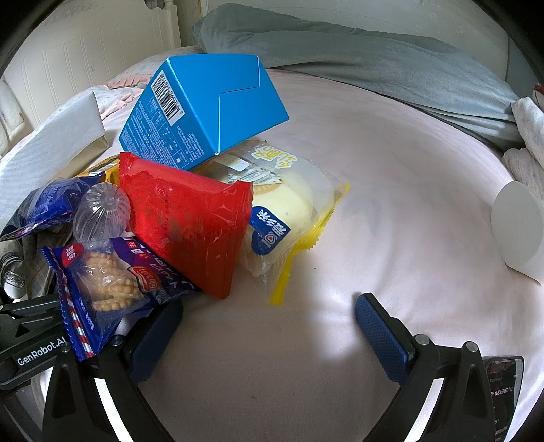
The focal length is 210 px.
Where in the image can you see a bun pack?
(289, 207)

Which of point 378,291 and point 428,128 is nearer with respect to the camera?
point 378,291

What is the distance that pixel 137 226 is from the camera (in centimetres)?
10.6

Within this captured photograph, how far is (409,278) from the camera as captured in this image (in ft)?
0.36

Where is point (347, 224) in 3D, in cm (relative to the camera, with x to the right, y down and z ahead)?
(5.2, -0.7, 13.6)

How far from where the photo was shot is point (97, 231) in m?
0.08

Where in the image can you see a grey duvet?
[374,61]

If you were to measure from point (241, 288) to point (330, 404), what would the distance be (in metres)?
0.08

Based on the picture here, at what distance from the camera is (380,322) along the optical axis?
77 millimetres

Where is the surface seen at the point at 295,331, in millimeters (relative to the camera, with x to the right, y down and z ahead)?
(12, 47, 95)

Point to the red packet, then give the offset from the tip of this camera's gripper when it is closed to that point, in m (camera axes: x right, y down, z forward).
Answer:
(187, 218), offset (-0.038, -0.044, -0.042)

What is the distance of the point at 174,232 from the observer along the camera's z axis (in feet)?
0.30

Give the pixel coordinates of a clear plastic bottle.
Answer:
[102, 211]

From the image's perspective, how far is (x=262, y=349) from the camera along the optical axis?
0.296ft

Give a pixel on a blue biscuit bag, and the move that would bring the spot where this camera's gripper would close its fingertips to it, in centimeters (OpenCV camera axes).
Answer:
[109, 286], offset (-6.8, -1.6, -6.3)

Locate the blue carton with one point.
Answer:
(204,109)

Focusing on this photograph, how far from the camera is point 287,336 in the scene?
0.09m

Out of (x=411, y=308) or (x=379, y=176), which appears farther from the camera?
(x=379, y=176)

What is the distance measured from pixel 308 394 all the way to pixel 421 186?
203 millimetres

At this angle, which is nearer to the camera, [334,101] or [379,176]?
[379,176]

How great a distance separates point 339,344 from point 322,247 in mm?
60

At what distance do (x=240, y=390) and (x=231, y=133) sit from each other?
0.13 m

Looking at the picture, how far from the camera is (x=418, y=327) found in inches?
3.58
